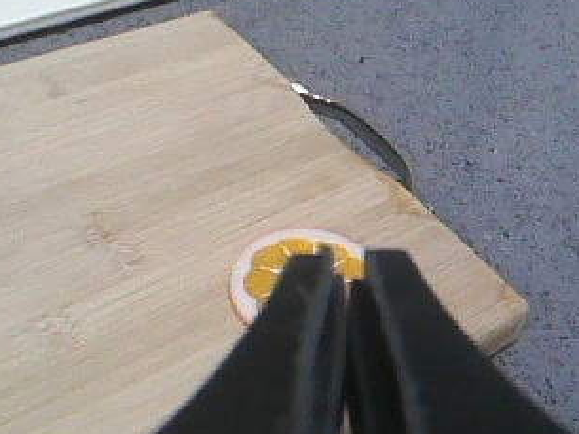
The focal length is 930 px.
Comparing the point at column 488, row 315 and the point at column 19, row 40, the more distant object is the point at column 19, row 40.
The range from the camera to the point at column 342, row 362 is 12 centimetres.
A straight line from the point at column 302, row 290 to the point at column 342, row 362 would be 1 centimetre long.
